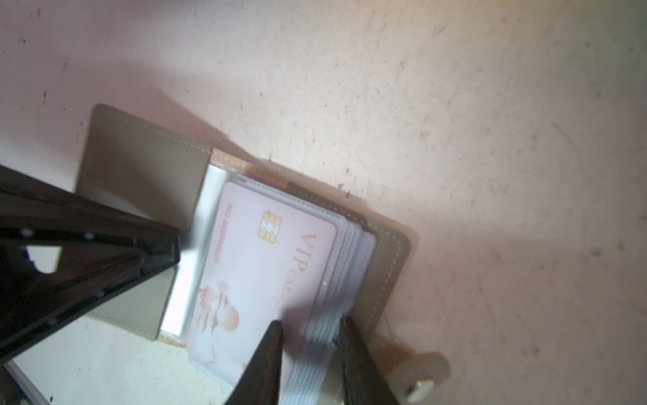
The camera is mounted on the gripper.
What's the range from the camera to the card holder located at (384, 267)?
9.2 centimeters
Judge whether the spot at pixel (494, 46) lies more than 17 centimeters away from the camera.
no
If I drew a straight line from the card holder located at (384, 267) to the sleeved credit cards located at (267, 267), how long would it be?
4.9 centimeters
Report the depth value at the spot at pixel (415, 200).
8.8 centimeters
